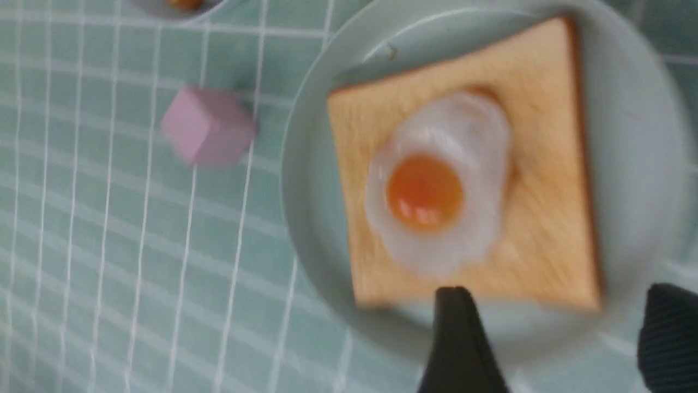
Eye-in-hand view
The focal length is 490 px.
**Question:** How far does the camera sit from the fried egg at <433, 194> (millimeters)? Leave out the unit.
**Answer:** 207

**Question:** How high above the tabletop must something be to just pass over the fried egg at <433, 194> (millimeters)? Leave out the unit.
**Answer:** 26

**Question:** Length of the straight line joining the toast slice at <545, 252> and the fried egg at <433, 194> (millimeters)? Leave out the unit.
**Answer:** 49

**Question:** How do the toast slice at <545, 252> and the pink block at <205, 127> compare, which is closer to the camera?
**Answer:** toast slice

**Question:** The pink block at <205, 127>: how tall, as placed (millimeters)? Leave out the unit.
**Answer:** 35

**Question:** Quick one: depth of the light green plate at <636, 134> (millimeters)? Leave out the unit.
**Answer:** 181

